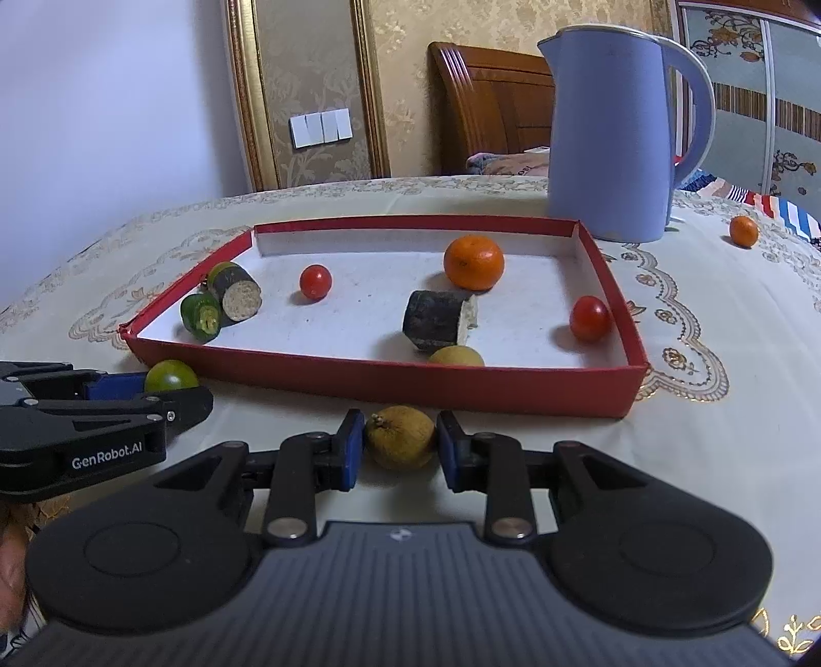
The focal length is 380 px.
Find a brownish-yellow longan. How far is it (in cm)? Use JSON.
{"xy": [401, 436], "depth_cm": 13.1}
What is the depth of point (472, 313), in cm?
22.4
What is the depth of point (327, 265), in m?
0.345
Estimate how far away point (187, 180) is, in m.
0.902
